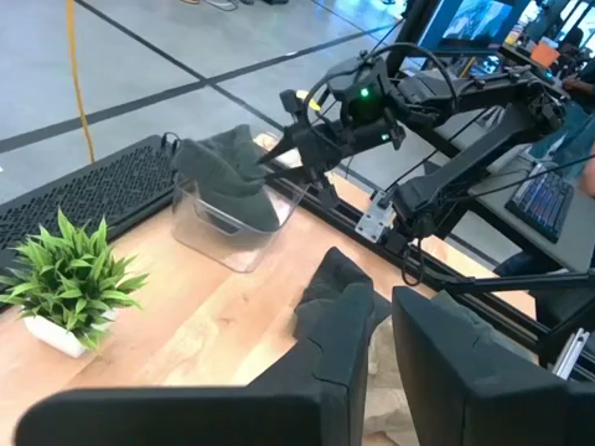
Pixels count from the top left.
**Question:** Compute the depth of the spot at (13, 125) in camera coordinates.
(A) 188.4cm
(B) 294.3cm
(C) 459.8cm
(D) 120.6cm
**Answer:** (A) 188.4cm

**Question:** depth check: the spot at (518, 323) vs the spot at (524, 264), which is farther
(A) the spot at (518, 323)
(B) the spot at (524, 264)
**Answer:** (B) the spot at (524, 264)

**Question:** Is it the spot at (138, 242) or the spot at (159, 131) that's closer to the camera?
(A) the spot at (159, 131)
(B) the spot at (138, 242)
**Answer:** (B) the spot at (138, 242)

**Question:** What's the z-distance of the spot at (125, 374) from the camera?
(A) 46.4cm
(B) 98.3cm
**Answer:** (A) 46.4cm

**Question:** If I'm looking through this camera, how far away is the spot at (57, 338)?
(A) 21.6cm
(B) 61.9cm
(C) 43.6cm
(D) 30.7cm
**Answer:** (C) 43.6cm

